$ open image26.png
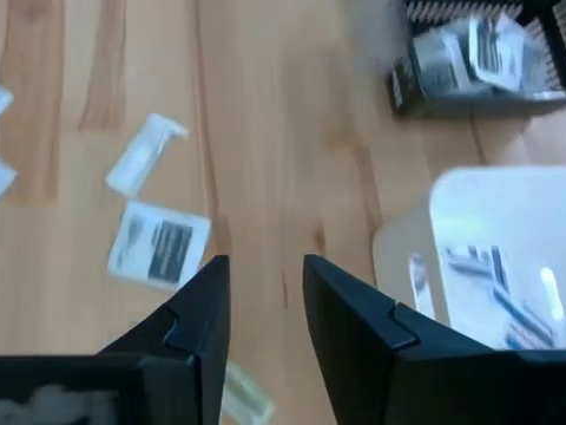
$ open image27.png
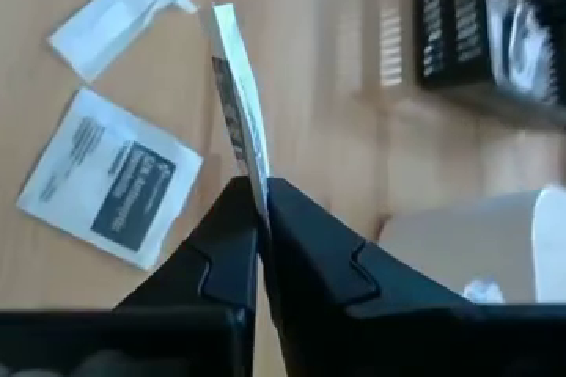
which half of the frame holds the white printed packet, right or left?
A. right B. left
B.
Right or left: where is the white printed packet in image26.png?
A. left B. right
A.
